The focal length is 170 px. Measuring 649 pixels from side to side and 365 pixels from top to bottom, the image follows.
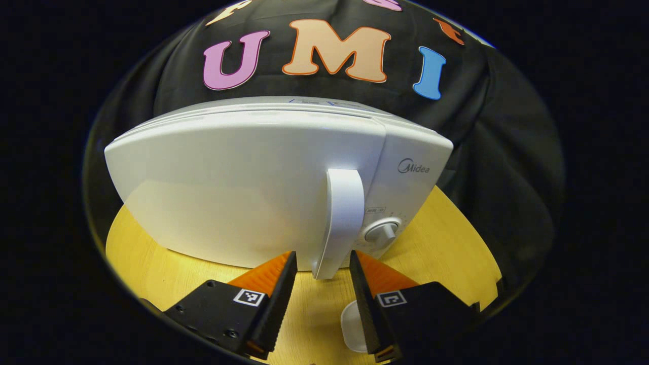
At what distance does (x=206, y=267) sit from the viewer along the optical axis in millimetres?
184

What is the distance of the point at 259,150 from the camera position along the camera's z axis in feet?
0.305

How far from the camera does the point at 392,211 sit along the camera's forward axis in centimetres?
14.1

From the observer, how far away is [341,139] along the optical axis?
0.309 ft

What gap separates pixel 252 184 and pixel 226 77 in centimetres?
63.8

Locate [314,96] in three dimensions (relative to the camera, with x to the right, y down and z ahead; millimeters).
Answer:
(-33, -341, 468)

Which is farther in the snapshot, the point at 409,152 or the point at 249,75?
the point at 249,75

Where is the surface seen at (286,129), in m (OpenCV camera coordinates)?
(-0.022, -0.037, 0.087)

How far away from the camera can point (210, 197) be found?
4.45 inches

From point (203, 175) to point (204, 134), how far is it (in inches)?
1.51

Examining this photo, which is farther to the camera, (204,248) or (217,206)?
(204,248)

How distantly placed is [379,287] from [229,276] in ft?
0.748

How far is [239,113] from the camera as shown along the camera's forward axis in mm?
90

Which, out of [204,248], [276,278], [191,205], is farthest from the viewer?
[204,248]

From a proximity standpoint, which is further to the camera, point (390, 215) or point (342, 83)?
point (342, 83)

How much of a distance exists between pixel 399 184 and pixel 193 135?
16.1 centimetres

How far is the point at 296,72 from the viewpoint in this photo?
1.328 feet

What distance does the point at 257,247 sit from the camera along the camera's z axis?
161 mm

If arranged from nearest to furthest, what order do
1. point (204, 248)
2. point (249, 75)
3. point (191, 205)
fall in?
1. point (191, 205)
2. point (204, 248)
3. point (249, 75)

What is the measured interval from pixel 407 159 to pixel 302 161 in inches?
2.98

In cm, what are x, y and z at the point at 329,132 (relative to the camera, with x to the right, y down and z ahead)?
(0.3, -3.5, 9.1)

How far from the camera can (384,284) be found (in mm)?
80

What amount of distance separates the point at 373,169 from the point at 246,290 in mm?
121
